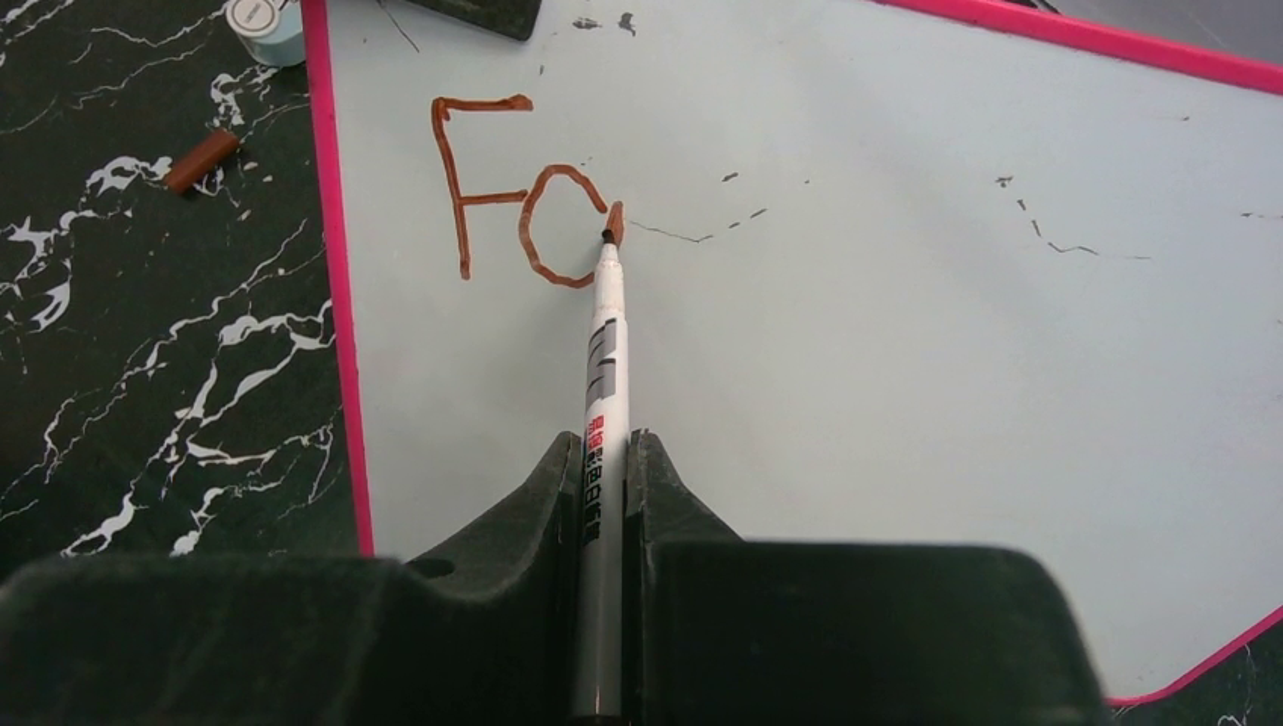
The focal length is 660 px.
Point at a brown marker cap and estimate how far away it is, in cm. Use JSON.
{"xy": [220, 142], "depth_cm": 35.0}
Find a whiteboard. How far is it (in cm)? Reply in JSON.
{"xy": [955, 210], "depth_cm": 18.7}
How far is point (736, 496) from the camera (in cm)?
26.0
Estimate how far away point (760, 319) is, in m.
0.21
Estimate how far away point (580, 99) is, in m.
0.17
